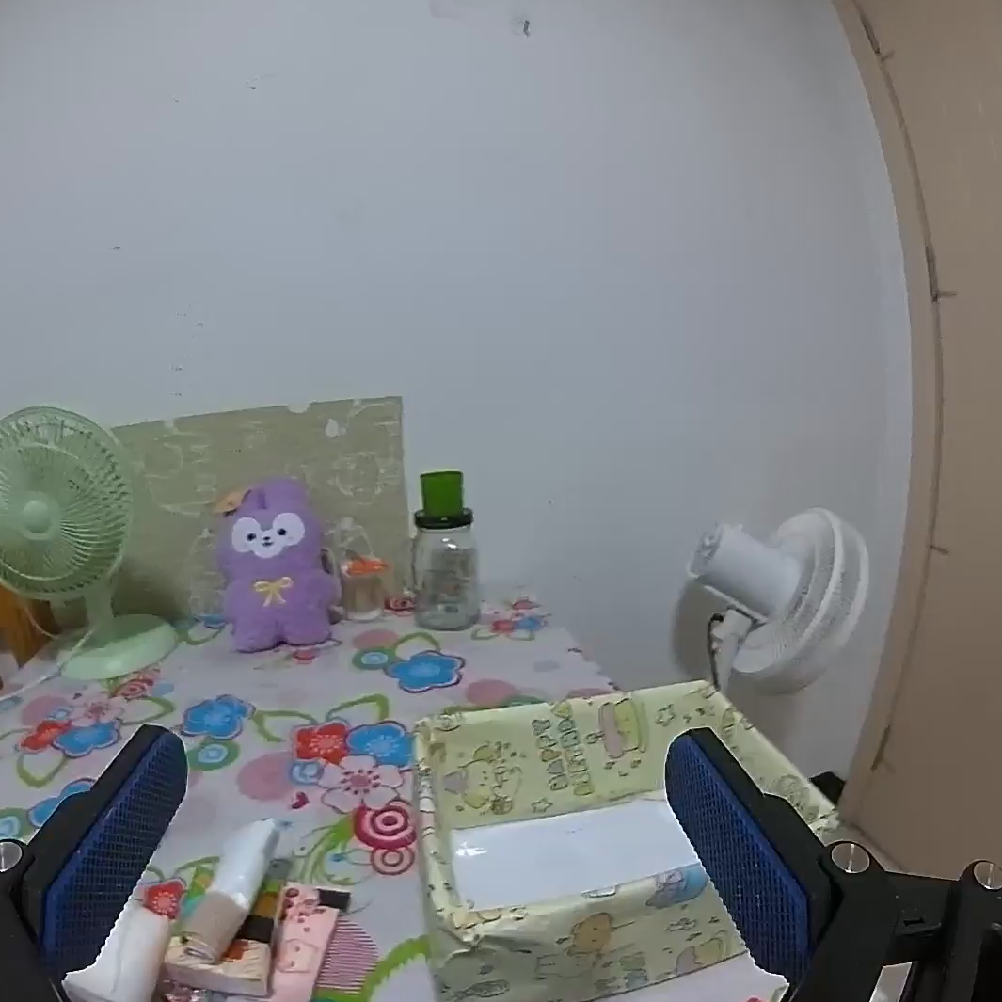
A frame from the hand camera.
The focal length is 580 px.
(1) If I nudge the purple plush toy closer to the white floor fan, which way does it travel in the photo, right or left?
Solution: right
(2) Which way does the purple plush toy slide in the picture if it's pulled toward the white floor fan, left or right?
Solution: right
